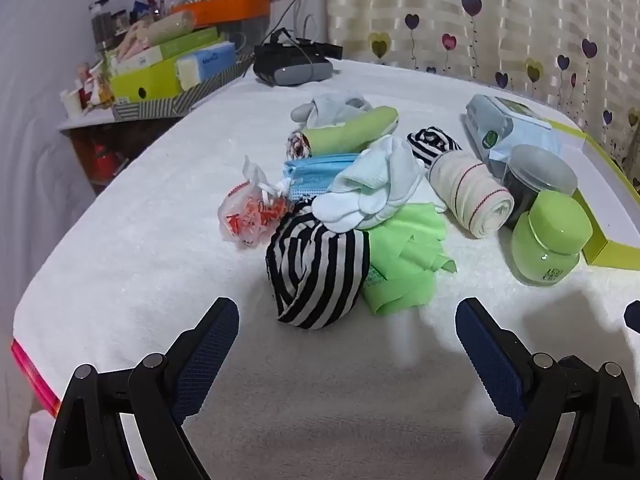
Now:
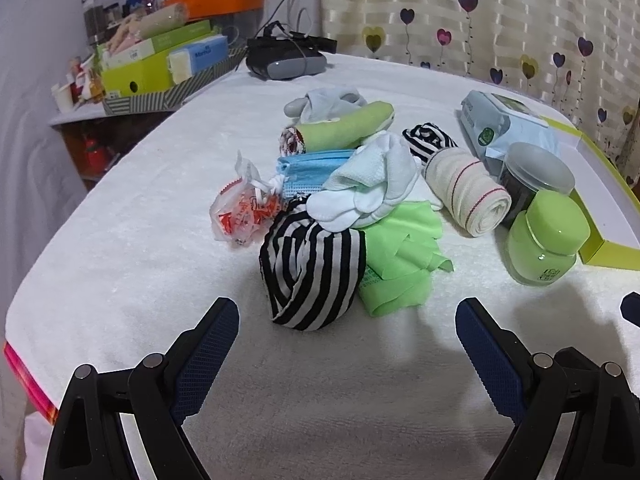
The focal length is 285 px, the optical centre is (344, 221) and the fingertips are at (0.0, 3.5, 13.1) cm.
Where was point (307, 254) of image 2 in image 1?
[312, 254]
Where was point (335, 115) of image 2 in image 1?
[340, 120]
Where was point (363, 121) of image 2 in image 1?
[368, 125]
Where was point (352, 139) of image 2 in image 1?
[357, 143]
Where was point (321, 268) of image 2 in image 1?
[326, 268]
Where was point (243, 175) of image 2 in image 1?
[250, 178]
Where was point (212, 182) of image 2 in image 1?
[220, 186]
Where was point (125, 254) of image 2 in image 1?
[134, 256]
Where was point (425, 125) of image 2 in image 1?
[429, 129]
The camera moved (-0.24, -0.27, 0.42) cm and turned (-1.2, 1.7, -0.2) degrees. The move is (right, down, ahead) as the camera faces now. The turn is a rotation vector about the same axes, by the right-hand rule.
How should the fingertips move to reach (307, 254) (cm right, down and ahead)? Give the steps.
In image 1: (312, 254)
Lens distortion: small
With the camera's turn undone = (312, 254) rotated by (1.2, -1.7, 0.2) degrees = (303, 248)
Parallax in y = 248 − 254 = -6 px, too small to triangulate
Estimated depth ≈ 15.6 cm
Right of the camera = (x − centre x) × depth / focal length = (307 − 344) × 15.6 / 285 = -2.0 cm
Down from the camera = (y − centre y) × depth / focal length = (254 − 221) × 15.6 / 285 = 1.8 cm
From the fingertips = (right, down, depth) − fingertips = (-2.0, 1.8, 15.6) − (0.0, 3.5, 13.1) = (-2.0, -1.7, 2.5) cm
Between the fingers? no
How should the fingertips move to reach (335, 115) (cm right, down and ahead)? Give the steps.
In image 1: (340, 120)
Lens distortion: small
With the camera's turn undone = (340, 120) rotated by (1.2, -1.7, 0.2) degrees = (332, 113)
Parallax in x = 332 − 335 = -3 px, too small to triangulate
Estimated depth ≈ 29.0 cm
Right of the camera ≈ -1.0 cm
Down from the camera ≈ -11.3 cm
From the fingertips = (right, down, depth) − fingertips = (-1.0, -11.3, 29.0) − (0.0, 3.5, 13.1) = (-1.0, -14.8, 15.9) cm
Between the fingers? no
